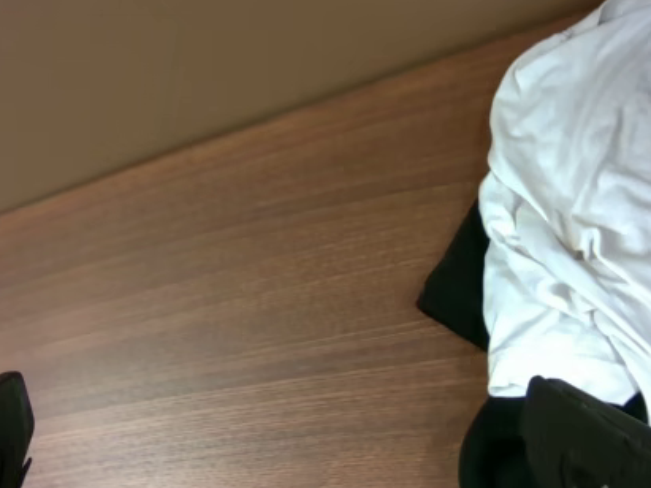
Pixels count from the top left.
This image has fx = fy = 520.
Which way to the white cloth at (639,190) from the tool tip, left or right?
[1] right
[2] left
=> 1
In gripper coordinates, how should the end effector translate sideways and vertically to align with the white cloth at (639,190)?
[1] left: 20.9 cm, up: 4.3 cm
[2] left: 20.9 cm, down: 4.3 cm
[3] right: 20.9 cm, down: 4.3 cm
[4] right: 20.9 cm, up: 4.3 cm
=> 3
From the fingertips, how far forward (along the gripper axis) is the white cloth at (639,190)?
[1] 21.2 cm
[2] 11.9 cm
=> 1
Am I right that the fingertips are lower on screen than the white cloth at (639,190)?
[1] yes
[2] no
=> 1
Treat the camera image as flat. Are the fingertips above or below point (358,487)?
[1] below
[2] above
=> 2
